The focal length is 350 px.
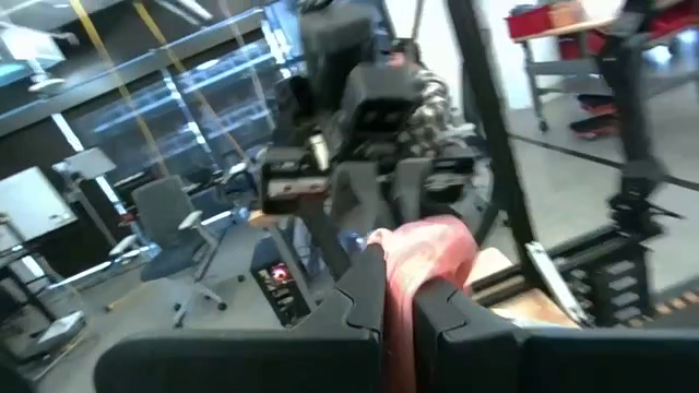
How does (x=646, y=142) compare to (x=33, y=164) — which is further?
(x=33, y=164)

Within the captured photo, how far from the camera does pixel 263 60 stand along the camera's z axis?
4.091 metres

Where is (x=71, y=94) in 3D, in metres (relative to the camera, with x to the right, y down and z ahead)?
(-3.048, -1.141, 3.787)

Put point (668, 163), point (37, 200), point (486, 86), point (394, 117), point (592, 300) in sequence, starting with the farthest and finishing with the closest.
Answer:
point (37, 200), point (668, 163), point (592, 300), point (486, 86), point (394, 117)

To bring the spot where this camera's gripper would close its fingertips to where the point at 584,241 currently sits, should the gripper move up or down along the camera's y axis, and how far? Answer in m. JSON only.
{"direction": "down", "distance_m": 0.071}

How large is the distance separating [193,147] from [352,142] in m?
4.304

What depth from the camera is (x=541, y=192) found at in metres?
2.599

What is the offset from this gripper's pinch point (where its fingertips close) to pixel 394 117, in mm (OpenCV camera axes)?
(23, -84, 170)

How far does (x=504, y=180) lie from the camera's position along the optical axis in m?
0.635

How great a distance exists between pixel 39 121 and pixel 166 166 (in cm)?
130.5

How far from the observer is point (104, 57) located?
3791 millimetres

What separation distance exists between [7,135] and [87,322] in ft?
7.035

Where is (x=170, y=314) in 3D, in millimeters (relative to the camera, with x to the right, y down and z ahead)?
(-1634, 1035, 3153)

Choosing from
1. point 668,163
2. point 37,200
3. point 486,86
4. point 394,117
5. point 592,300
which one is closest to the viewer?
point 394,117

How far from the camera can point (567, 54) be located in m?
3.074

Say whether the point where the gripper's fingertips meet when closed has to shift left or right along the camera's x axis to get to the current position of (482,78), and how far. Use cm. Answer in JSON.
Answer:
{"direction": "right", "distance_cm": 20.0}

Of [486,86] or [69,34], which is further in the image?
[69,34]

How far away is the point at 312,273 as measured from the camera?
2.400m

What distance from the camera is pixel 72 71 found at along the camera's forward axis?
12.342 ft

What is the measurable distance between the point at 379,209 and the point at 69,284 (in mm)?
5004

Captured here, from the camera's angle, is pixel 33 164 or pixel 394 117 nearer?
pixel 394 117

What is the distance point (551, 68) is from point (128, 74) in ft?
14.200

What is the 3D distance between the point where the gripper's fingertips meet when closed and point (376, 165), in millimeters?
180

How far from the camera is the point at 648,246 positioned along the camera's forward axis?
2.322 feet

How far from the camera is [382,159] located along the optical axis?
0.294m

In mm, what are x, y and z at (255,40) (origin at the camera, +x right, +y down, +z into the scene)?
(-1121, -1819, 4028)

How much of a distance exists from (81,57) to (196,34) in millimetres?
1236
